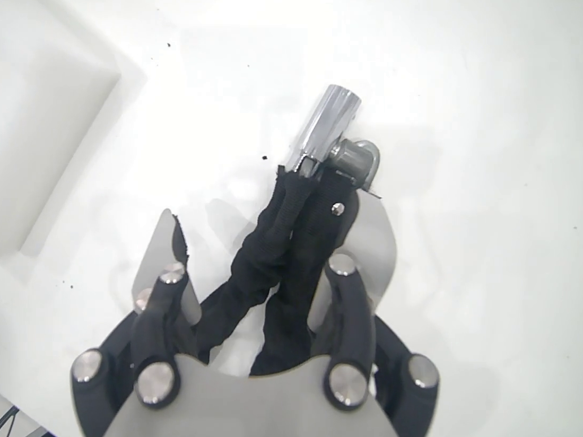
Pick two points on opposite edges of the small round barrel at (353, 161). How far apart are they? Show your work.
Physical size ≈ 1.9 cm
Edges: (347, 175), (363, 140)
Apparent size = sqrt((363 - 347)^2 + (175 - 140)^2) = 38 px
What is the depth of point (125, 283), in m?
0.174
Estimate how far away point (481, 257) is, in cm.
13.6
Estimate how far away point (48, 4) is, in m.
0.134
